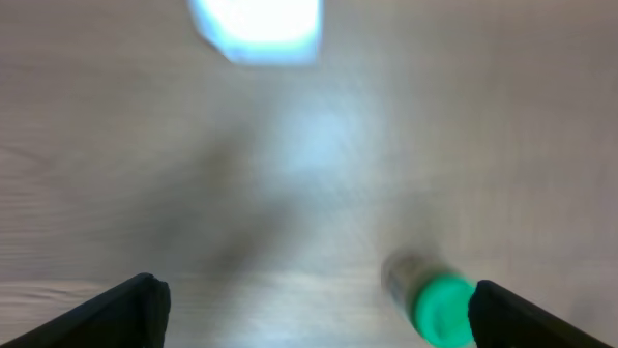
- Estimate depth: the spot at (558, 241). I need it in centimeters.
- Roughly 37.4 centimetres.
- Estimate depth: the spot at (318, 308). I need it in centimeters.
- Roughly 34.5 centimetres.
- Estimate depth: the spot at (463, 234). I need it in centimeters.
- Roughly 35.9 centimetres.
- Estimate depth: the spot at (200, 283). I need it in centimeters.
- Roughly 33.0 centimetres.
- Estimate depth: the spot at (186, 234). I need it in centimeters.
- Roughly 32.5 centimetres.
